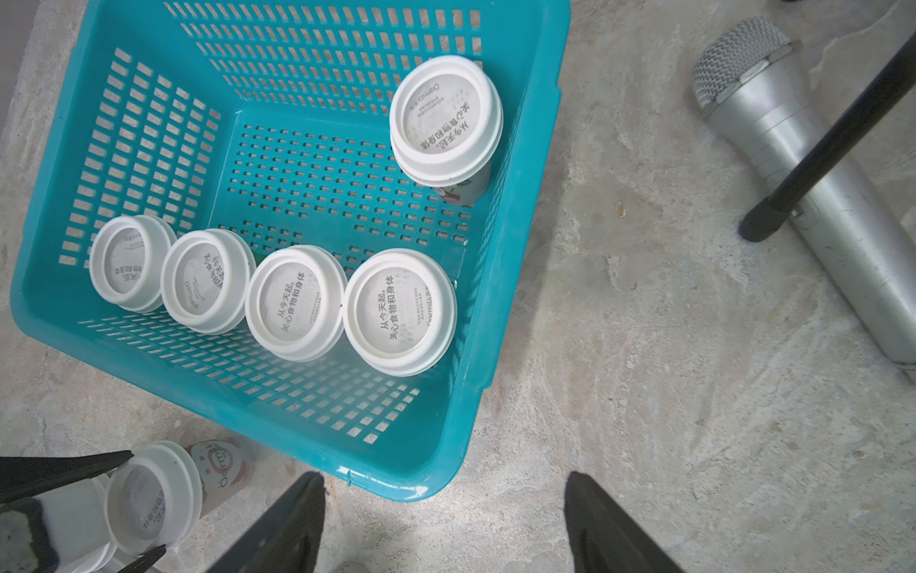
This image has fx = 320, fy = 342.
### Which way should the camera turn, left or right, for the silver microphone to leave the frame before whatever is at the centre of the current view does?
left

### To move the view from the yogurt cup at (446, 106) over to the silver microphone, should the camera pan right or left?
right

